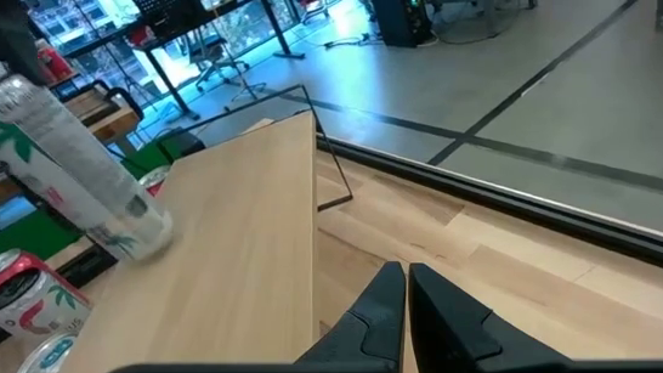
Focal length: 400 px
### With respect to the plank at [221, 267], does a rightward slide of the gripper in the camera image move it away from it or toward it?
away from it

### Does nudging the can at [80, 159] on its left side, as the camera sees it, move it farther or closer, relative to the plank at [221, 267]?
closer

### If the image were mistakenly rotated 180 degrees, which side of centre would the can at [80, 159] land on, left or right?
right

